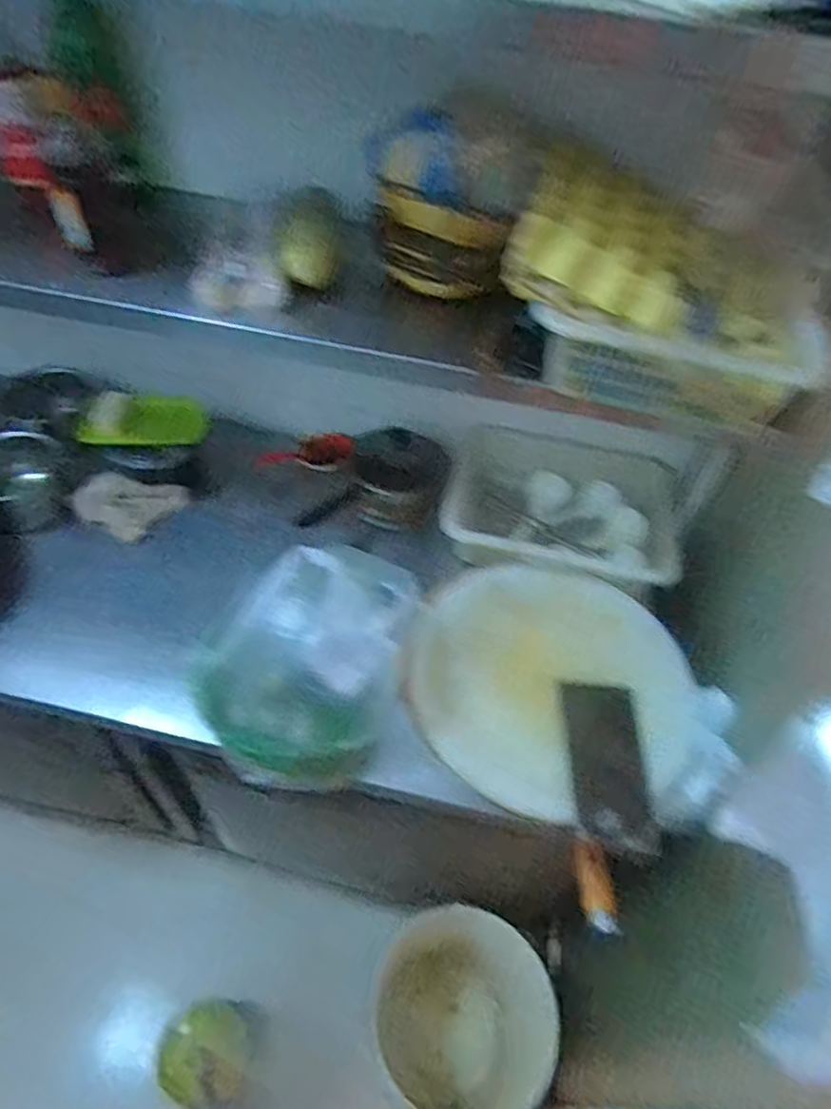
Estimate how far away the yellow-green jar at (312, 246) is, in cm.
73.6
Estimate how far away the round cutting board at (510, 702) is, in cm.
87.7
